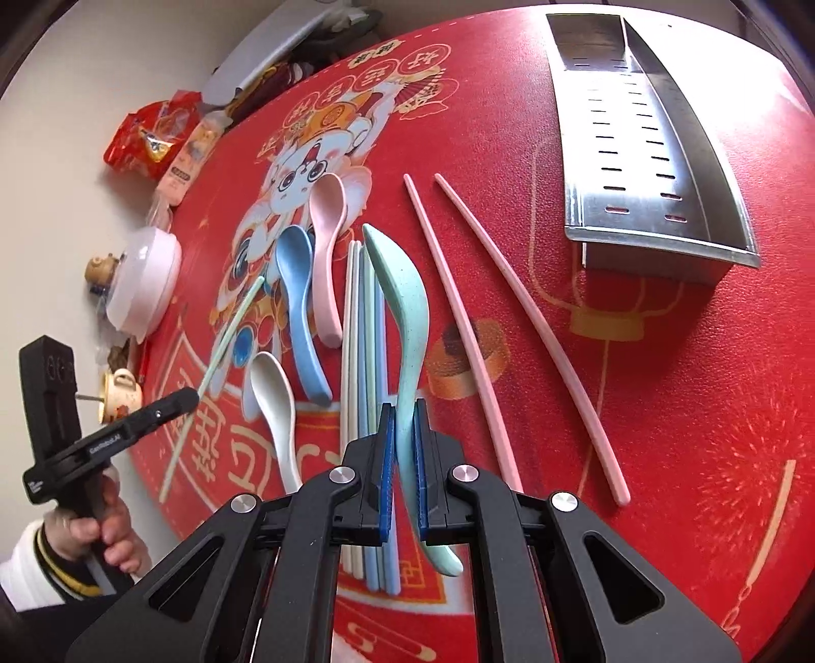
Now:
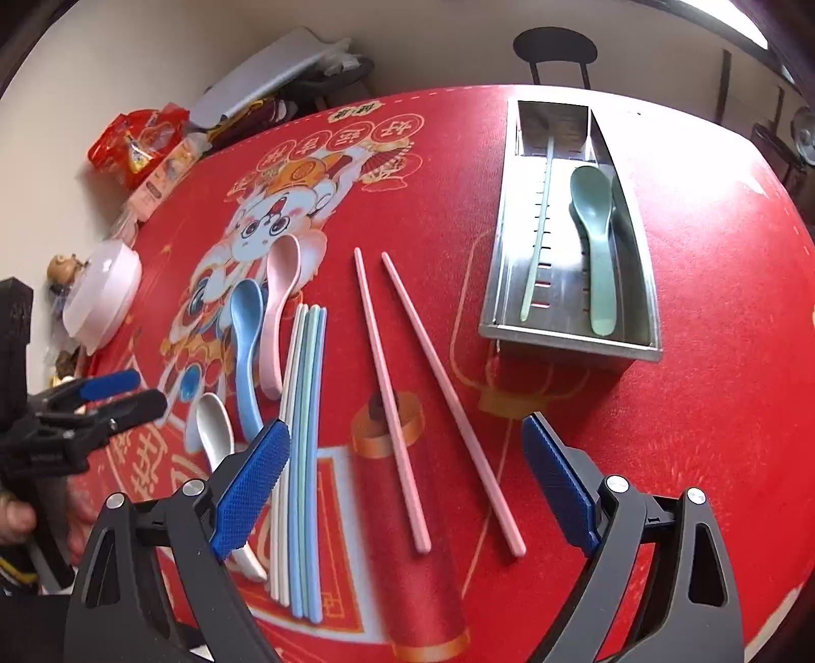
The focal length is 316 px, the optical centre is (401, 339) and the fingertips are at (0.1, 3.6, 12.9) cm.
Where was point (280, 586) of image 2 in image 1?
[354, 557]
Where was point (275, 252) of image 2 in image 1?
[317, 194]
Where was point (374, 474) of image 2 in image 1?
[456, 418]
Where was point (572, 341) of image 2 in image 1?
[671, 242]
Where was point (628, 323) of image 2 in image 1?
[714, 230]
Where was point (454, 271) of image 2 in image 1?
[518, 183]
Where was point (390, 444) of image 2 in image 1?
[473, 380]
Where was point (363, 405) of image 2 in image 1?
[437, 339]
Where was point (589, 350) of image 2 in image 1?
[690, 252]
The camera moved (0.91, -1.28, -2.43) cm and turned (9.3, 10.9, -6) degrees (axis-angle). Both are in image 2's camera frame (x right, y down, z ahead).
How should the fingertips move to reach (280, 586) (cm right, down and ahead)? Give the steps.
Match in image 1: (354, 557)
Lens distortion: too large to triangulate
Depth: about 14.6 cm
Right of the camera: about -7.8 cm
Down from the camera: about 16.0 cm
Offset = (right, down, depth) - fingertips = (-7.8, 16.0, 14.6) - (0.1, 3.6, 12.9) = (-7.9, 12.4, 1.7) cm
Between the fingers? no
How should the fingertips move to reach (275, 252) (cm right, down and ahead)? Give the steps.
Match in image 1: (317, 194)
Lens distortion: too large to triangulate
Depth: about 26.2 cm
Right of the camera: about -11.4 cm
Down from the camera: about -7.9 cm
Offset = (right, down, depth) - fingertips = (-11.4, -7.9, 26.2) - (0.1, 3.6, 12.9) = (-11.5, -11.5, 13.3) cm
Between the fingers? no
